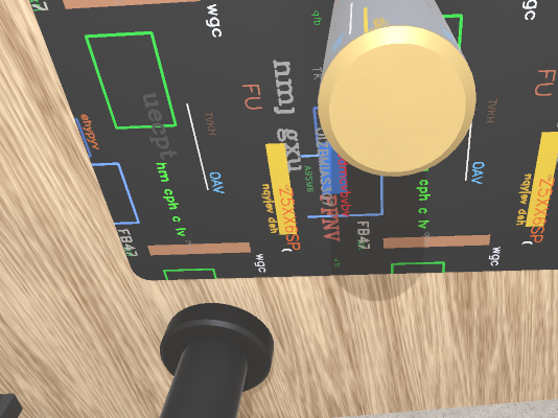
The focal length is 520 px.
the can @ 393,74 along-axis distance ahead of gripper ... 3.8 inches
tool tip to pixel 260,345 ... 12.4 inches
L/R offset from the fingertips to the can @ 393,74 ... Right 1.1 inches
